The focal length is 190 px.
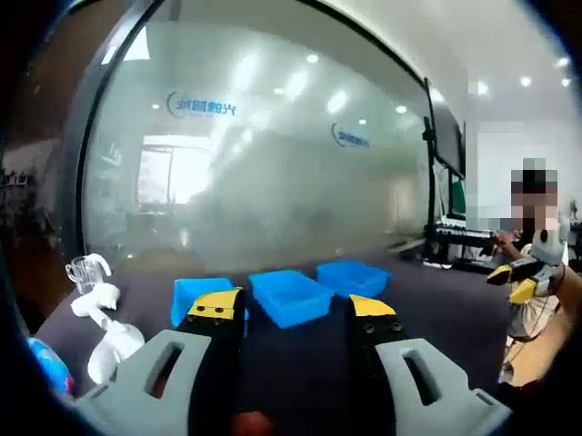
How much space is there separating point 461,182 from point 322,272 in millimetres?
1308

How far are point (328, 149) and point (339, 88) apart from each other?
13.62 inches

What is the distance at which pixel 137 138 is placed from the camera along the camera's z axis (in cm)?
40.2

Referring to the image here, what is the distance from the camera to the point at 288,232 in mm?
689

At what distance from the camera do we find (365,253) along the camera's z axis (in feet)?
2.633

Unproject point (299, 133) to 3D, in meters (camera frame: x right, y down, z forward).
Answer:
(0.011, -0.290, 0.685)

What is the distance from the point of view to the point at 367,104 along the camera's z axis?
89.1 cm

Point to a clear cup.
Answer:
(86, 270)

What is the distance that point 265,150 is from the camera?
62.3cm

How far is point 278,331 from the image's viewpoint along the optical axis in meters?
0.284

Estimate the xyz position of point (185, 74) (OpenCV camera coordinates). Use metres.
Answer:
(-0.373, -0.453, 0.445)

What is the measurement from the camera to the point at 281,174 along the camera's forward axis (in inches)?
25.97

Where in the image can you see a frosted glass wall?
(273, 163)

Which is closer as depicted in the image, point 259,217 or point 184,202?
point 184,202

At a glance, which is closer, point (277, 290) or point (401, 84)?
point (277, 290)

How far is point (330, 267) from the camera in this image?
51.2 cm

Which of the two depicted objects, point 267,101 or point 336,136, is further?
point 336,136

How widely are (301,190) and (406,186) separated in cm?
81.4

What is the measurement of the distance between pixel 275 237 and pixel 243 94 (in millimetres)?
512
